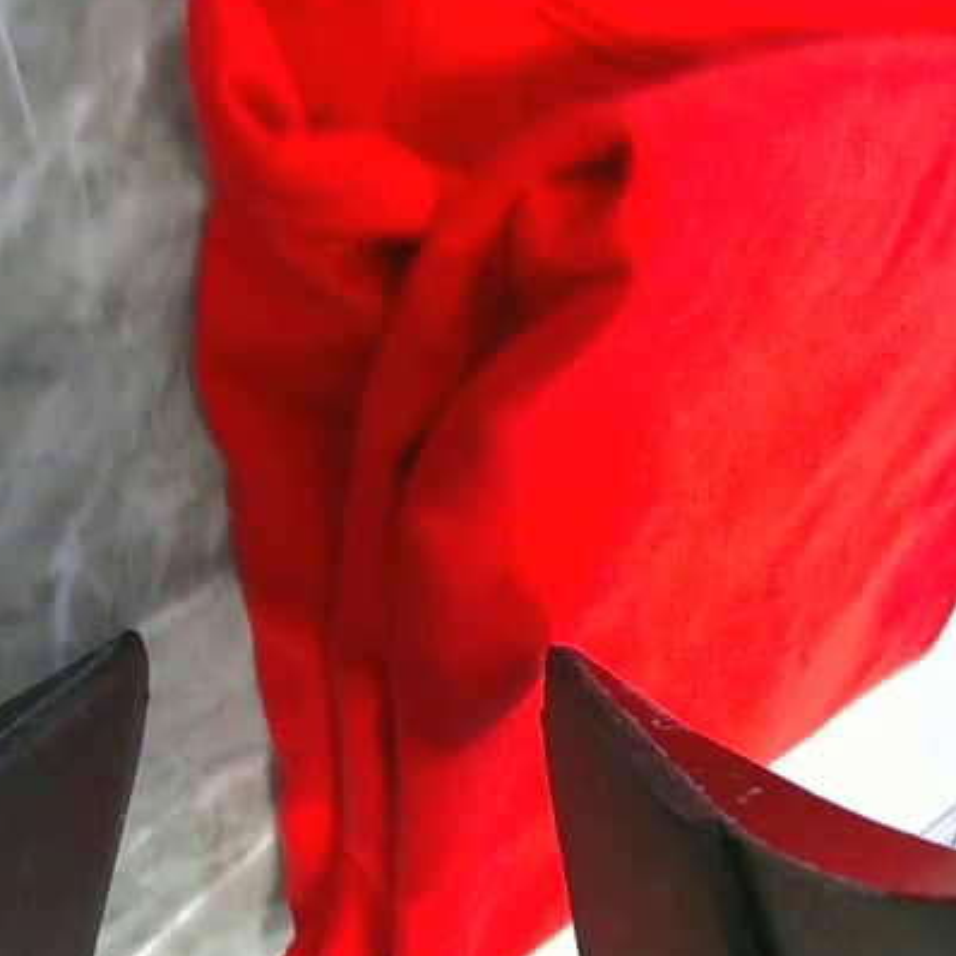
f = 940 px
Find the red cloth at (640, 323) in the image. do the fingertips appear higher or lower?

Lower

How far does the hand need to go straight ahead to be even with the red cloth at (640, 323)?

1.9 centimeters

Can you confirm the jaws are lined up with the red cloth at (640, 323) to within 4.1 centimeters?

No

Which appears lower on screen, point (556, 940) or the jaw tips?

Point (556, 940)

